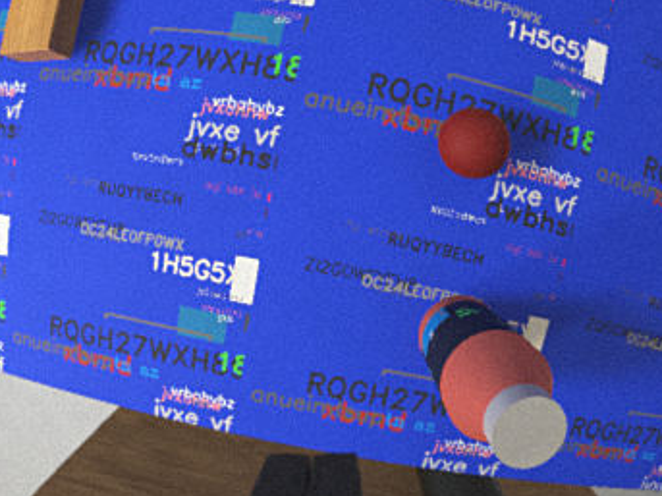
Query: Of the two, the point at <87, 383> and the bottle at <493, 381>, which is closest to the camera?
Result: bottle at <493, 381>
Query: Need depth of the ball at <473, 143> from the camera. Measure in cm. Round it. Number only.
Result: 24
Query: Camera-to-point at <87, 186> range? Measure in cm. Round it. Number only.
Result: 29
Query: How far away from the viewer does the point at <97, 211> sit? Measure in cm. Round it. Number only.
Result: 29
